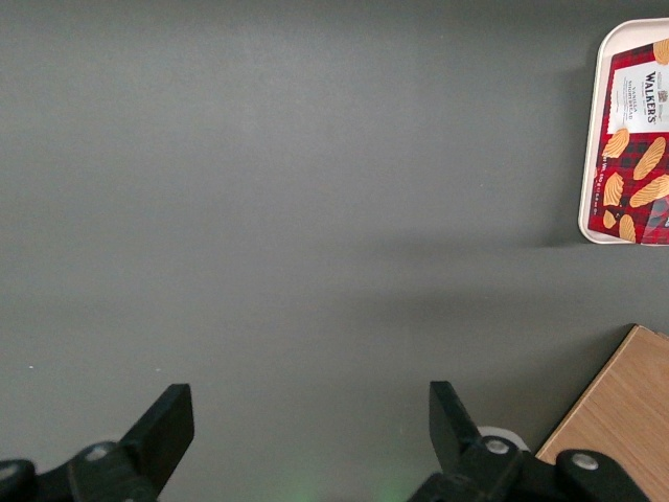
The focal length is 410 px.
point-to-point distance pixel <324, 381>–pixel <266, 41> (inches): 18.7
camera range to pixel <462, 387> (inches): 23.9
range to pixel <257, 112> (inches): 20.4
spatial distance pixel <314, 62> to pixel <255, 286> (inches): 12.1
